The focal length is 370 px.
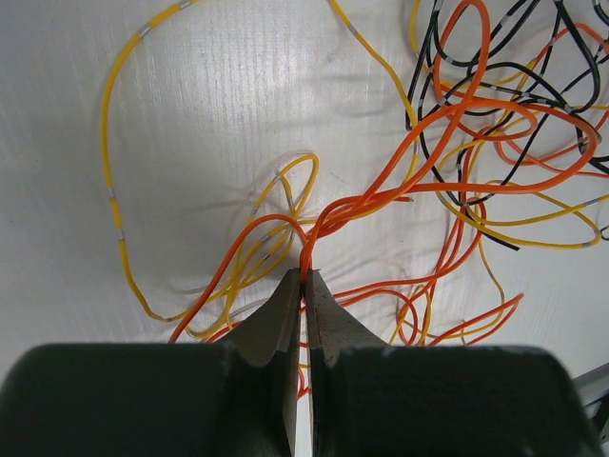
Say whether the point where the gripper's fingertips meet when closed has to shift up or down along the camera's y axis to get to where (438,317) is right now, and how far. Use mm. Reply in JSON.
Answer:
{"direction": "down", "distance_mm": 26}

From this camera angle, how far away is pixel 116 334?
134mm

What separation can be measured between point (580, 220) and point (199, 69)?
0.219 m

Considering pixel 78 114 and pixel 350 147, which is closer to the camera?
pixel 78 114

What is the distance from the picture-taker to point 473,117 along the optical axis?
0.486 ft

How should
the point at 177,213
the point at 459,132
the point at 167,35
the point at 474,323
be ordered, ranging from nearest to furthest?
the point at 167,35
the point at 177,213
the point at 459,132
the point at 474,323

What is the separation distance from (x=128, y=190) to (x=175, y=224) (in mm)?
18

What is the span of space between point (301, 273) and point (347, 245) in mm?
26

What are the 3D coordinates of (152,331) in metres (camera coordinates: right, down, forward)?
(-0.051, 0.035, 0.138)

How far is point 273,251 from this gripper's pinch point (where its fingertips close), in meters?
0.014

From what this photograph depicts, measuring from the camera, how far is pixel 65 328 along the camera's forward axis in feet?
0.414

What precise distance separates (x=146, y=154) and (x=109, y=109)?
0.049 feet

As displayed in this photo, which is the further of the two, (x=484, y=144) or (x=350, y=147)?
(x=484, y=144)

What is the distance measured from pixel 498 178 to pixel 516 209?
0.025 metres

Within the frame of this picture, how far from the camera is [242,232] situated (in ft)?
0.441

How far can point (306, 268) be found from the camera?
14.1 cm

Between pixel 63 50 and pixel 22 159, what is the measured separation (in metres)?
0.031

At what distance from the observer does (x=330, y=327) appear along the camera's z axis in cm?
8.6

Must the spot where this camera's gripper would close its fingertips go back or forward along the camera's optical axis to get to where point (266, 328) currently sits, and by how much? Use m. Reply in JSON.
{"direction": "back", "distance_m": 0.062}

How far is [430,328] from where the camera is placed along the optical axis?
19.8 cm

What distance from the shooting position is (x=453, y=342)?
210mm

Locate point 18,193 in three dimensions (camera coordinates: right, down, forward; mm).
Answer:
(-76, -12, 105)

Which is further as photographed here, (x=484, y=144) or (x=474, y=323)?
(x=474, y=323)

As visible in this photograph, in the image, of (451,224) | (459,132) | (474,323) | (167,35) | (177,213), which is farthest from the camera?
(474,323)

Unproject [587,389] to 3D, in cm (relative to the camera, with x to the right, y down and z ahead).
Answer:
(26.2, 13.4, 31.8)

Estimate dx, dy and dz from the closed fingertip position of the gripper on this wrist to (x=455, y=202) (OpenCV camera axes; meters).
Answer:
(0.074, -0.033, 0.014)

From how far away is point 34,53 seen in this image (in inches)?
3.66
